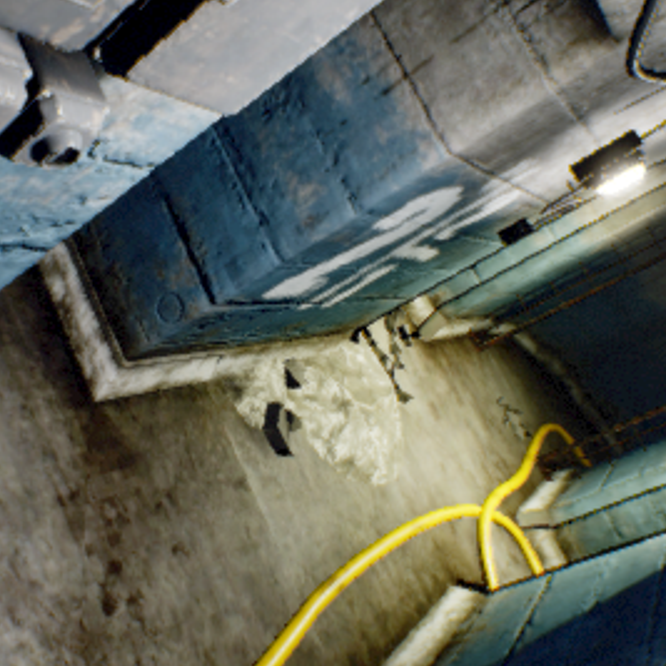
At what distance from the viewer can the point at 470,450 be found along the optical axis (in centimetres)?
634

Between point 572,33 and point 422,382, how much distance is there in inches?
160

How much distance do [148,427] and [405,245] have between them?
1.30m

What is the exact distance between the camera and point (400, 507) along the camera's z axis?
4822mm

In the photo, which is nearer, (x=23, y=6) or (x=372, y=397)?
(x=23, y=6)

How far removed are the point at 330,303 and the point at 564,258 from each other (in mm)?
3299

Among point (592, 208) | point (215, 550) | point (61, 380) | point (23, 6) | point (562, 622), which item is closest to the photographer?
point (23, 6)

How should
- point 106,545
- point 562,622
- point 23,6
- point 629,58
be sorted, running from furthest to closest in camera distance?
point 562,622 → point 106,545 → point 629,58 → point 23,6

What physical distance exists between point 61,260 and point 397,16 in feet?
5.12

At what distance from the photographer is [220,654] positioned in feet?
9.68

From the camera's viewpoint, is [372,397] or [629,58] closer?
[629,58]

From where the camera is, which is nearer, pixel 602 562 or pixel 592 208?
pixel 602 562

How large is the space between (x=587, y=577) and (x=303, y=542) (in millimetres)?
1465

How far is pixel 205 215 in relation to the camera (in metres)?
2.82

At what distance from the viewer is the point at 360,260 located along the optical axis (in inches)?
128

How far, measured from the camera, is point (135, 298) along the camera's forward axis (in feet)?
9.74

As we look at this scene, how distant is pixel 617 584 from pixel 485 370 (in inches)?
160

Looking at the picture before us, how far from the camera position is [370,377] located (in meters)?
4.97

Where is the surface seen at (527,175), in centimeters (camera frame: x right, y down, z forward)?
(74, -62, 322)

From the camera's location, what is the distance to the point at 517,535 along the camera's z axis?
6146mm

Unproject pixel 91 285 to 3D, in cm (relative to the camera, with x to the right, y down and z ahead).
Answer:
(-96, -19, 304)

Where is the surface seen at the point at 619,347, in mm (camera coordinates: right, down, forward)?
(3418, 166, 10143)

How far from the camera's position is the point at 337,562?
3947 mm
